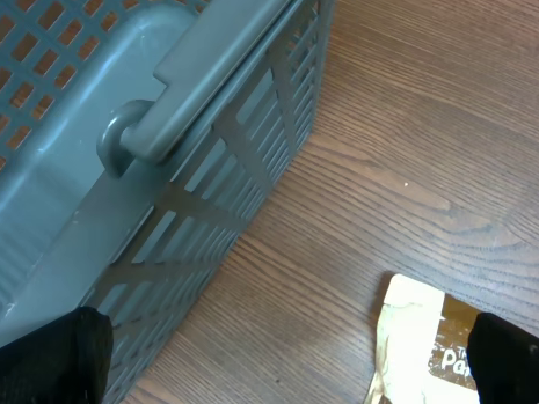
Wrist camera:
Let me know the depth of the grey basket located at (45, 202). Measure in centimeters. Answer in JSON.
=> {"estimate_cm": 37.6}
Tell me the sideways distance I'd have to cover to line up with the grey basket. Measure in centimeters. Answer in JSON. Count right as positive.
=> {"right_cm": -24.1}
